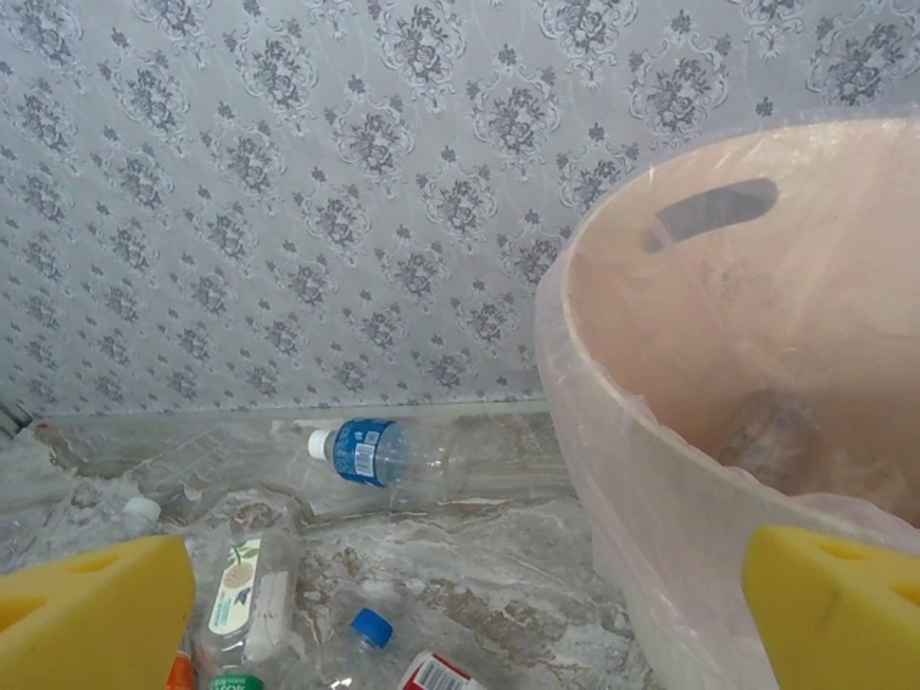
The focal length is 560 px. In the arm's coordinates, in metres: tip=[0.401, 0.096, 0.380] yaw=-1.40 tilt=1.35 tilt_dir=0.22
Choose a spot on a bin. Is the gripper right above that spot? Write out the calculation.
Bin: pixel (749, 266)
Spot straight below the gripper: below the picture
Error right in the picture ≈ 0.161 m
Error up in the picture ≈ 0.264 m
Picture right, in the arm's axes = (cos(yaw), sin(yaw)) = (cos(-1.40), sin(-1.40)) = (0.170, -0.985)
Picture up, in the arm's axes = (-sin(yaw), cos(yaw)) = (0.985, 0.170)
Move = error right × picture right + error up × picture up = 0.161 × (0.170, -0.985) + 0.264 × (0.985, 0.170) = (0.287, -0.114) m
New position = tip + move = (0.401, 0.096) + (0.287, -0.114) = (0.688, -0.018) m
Length of the move = √(0.287² + (-0.114)²) = 0.309 m
Lined up (within 0.02 m)? 0.309 ≥ 0.02, so no
